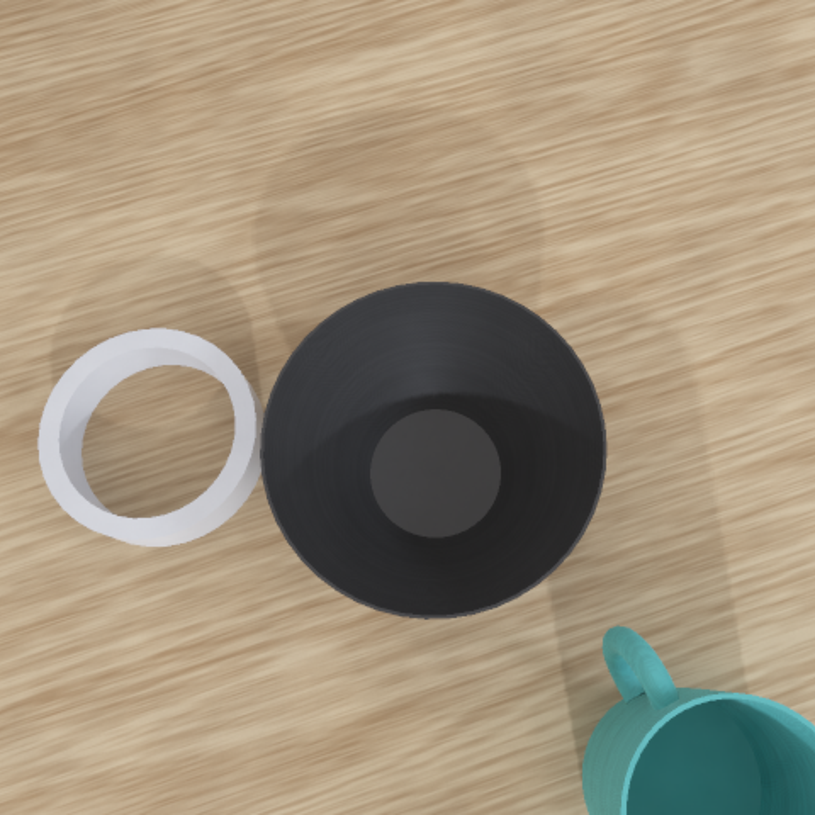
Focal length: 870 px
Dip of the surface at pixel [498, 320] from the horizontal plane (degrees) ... 63
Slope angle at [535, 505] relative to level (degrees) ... 56
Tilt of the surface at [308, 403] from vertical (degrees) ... 30
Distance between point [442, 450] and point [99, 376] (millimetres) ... 157
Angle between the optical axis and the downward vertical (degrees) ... 16
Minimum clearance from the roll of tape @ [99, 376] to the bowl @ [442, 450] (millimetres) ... 27
